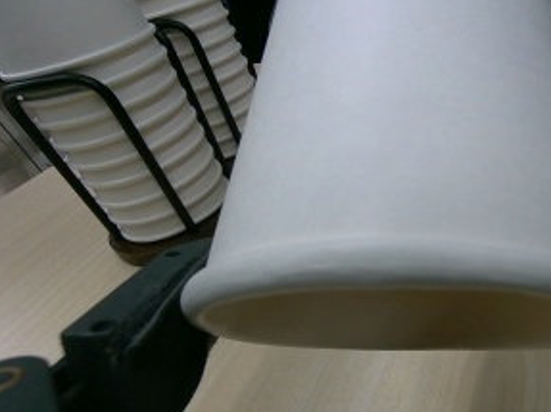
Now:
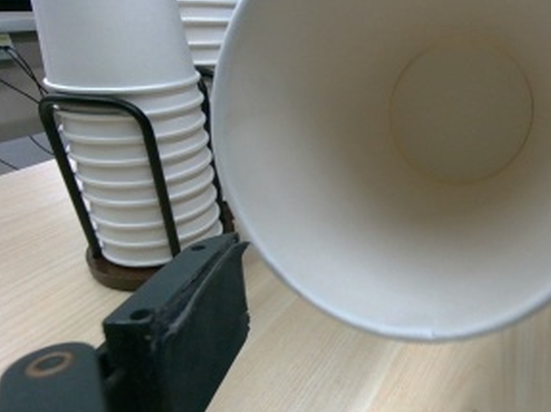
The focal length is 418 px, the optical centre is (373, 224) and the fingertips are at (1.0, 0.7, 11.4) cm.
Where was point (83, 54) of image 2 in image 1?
[20, 33]
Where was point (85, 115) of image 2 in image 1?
[48, 100]
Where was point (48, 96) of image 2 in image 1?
[7, 88]
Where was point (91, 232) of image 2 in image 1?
[104, 217]
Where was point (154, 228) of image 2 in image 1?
[157, 200]
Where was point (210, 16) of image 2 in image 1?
out of view
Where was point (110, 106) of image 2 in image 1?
[66, 83]
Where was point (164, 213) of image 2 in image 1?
[161, 184]
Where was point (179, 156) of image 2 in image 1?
[158, 120]
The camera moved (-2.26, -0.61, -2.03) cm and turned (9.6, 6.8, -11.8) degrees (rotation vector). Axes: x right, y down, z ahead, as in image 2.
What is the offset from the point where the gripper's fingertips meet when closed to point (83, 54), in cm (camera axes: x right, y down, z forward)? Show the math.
Match in image 1: (20, 33)
Lens distortion: small
Corrected for the turn = (20, 33) rotated by (-9.6, -6.8, 11.8) degrees = (2, 24)
Parallax in x = 2 - 83 = -81 px
Pixels from centre = 2 - 373 = -371 px
Depth = (focal length * move right - pixels from centre * move ahead) / parallax = (418 * (-2.26) - (-371) * (-2.03)) / (-81) = (-944.68 - 753.13) / (-81) = -1697.81 / (-81) = 21.0 cm
Right of the camera: about -14.7 cm
Down from the camera: about -8.7 cm
Offset = (right, down, depth) - fingertips = (-14.7, -8.7, 21.0) - (1.0, 0.7, 11.4) = (-15.7, -9.4, 9.6) cm
Is that point where the fingertips would close? no
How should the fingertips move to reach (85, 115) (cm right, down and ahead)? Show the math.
Match in image 1: (48, 100)
Lens distortion: small
Corrected for the turn = (48, 100) rotated by (-9.6, -6.8, 11.8) degrees = (8, 93)
Parallax in x = 8 - 85 = -77 px
Pixels from centre = 8 - 373 = -365 px
Depth = (focal length * move right - pixels from centre * move ahead) / parallax = (418 * (-2.26) - (-365) * (-2.03)) / (-77) = (-944.68 - 740.95) / (-77) = -1685.63 / (-77) = 21.9 cm
Right of the camera = (x - centre x) * depth / focal length = (85 - 373) * 21.9 / 418 = -15.1 cm
Down from the camera = (y - centre y) * depth / focal length = (115 - 224) * 21.9 / 418 = -5.7 cm
Offset = (right, down, depth) - fingertips = (-15.1, -5.7, 21.9) - (1.0, 0.7, 11.4) = (-16.1, -6.4, 10.5) cm
Is that point where the fingertips would close? no
